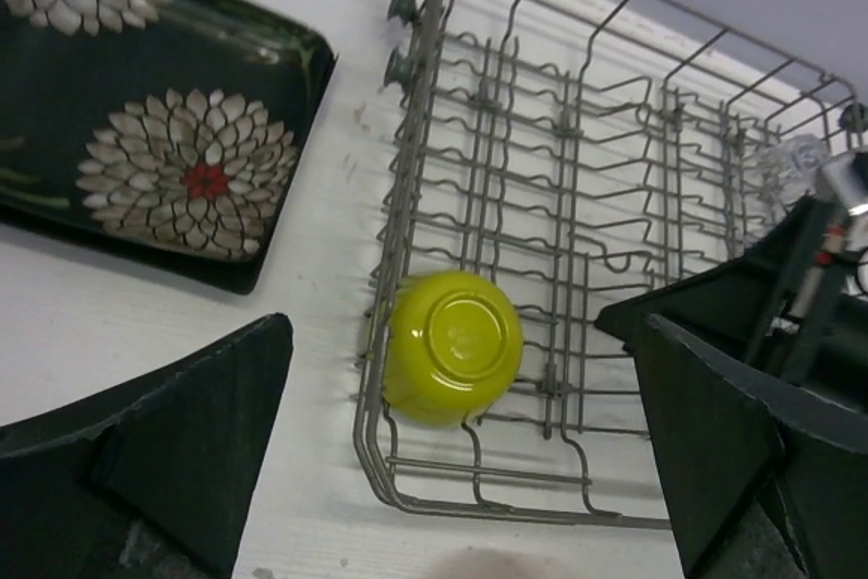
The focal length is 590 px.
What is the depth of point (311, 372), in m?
0.396
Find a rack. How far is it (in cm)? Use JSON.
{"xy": [577, 140], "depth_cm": 54.0}
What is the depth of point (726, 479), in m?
0.090
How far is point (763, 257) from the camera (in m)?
0.280
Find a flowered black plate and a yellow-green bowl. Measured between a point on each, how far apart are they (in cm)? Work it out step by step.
Flowered black plate: at (161, 98), depth ~ 39.1 cm
Yellow-green bowl: at (454, 356), depth ~ 37.6 cm
Gap in the image plane ~ 26.2 cm
Depth gap = 39.1 - 37.6 = 1.5 cm
Distance = sqrt(gap in the image plane**2 + depth gap**2) = sqrt(26.2**2 + 1.5**2) = 26.2 cm
